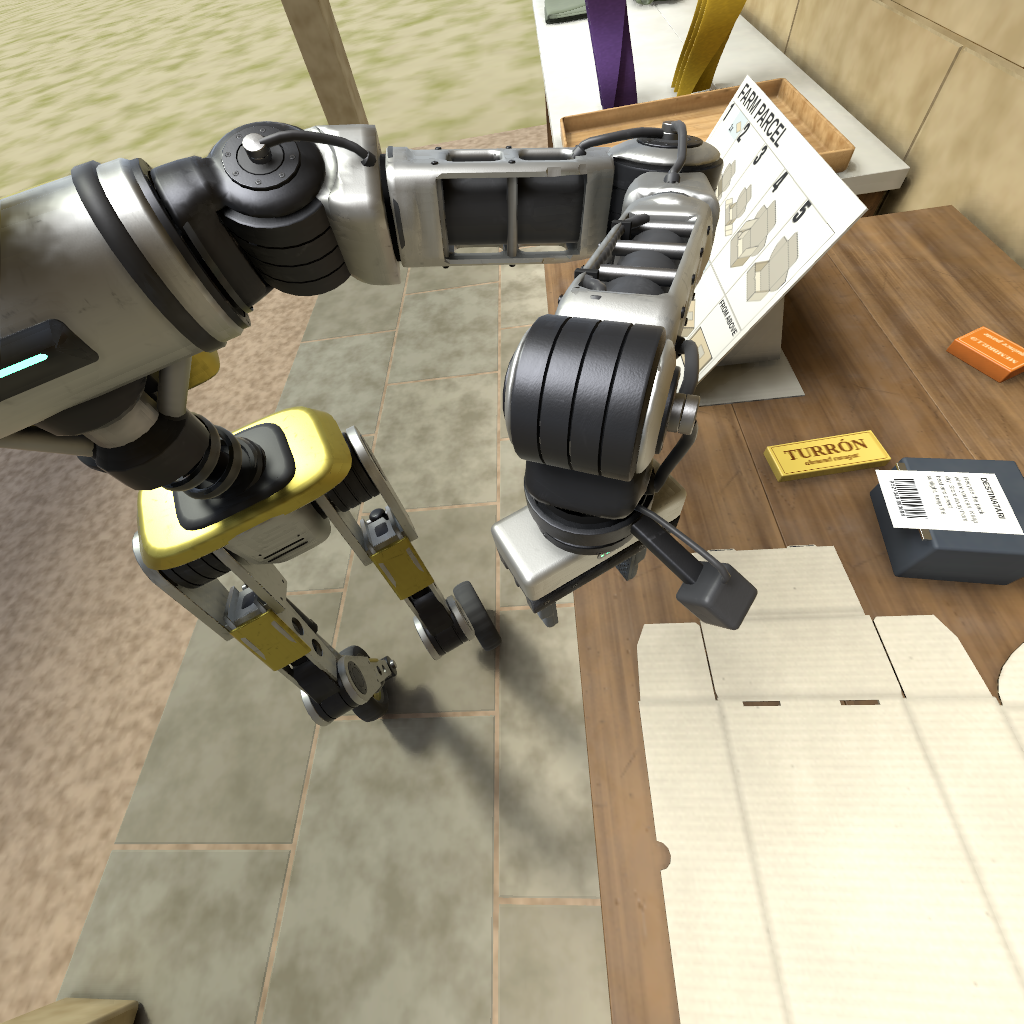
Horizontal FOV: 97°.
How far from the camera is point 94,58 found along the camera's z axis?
7.503 m

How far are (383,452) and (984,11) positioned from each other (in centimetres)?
183.4

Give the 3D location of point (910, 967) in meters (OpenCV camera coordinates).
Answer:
(0.317, 0.362, 0.356)

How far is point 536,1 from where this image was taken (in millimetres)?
2173

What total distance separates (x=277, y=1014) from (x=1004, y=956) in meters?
1.333

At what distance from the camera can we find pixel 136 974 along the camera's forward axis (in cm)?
105.2

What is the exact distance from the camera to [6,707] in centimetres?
146.0

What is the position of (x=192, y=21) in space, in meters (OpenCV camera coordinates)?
(-5.797, -8.899, 8.120)

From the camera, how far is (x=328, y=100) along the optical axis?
2692mm

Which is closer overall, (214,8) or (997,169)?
(997,169)

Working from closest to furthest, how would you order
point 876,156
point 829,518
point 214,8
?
1. point 829,518
2. point 876,156
3. point 214,8

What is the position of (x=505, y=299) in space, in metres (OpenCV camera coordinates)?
(-0.033, -1.078, 2.271)

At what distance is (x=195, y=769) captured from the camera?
1.276 metres

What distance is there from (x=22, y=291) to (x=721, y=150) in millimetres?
879

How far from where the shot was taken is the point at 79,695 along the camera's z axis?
144.7 cm

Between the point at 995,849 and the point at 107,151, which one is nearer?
the point at 995,849

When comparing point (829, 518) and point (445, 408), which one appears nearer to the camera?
point (829, 518)

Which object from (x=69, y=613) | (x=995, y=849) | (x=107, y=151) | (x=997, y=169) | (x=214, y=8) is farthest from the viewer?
(x=214, y=8)

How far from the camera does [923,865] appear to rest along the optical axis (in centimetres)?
38.6

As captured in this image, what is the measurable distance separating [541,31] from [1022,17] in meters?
1.817

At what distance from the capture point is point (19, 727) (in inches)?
55.82

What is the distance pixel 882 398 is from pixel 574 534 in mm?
691

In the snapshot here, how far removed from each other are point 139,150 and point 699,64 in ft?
19.042
